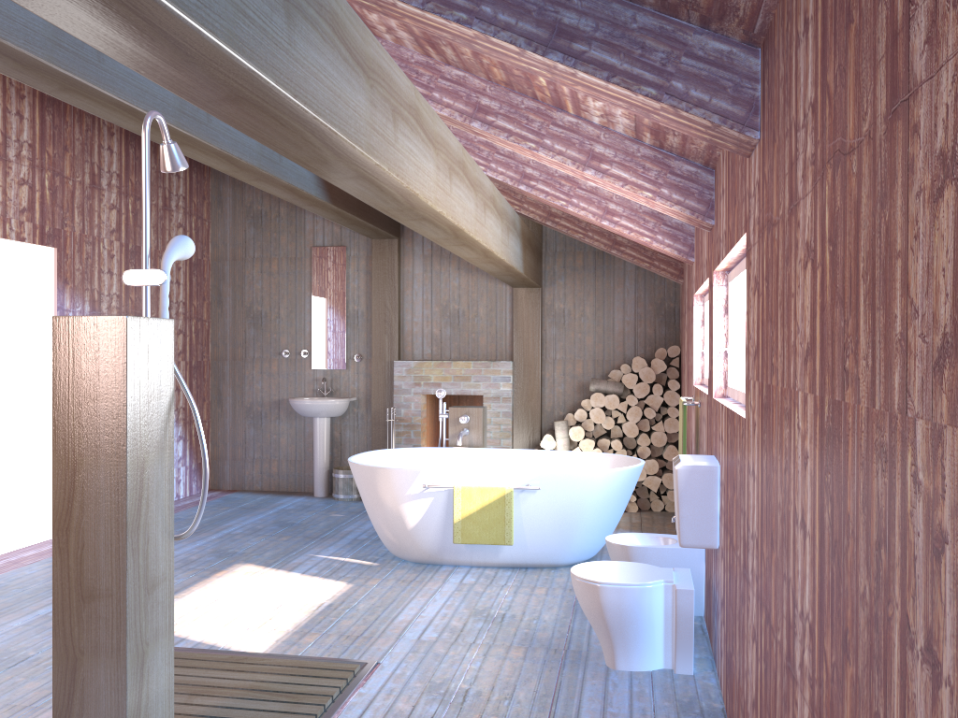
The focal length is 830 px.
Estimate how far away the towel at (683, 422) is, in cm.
496.2
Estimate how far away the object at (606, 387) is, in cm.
726.1
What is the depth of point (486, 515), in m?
5.048
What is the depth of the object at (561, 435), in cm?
726.4
